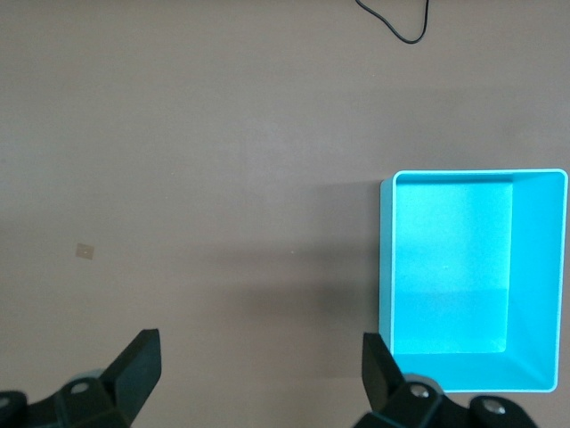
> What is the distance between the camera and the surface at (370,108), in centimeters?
about 56.4 cm
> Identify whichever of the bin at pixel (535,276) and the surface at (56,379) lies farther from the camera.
the surface at (56,379)
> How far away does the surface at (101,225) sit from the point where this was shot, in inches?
about 22.9 in
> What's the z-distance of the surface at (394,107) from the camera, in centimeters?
about 56.4 cm
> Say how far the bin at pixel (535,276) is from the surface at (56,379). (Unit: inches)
about 32.1 in
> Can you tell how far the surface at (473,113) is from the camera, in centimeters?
about 56.4 cm
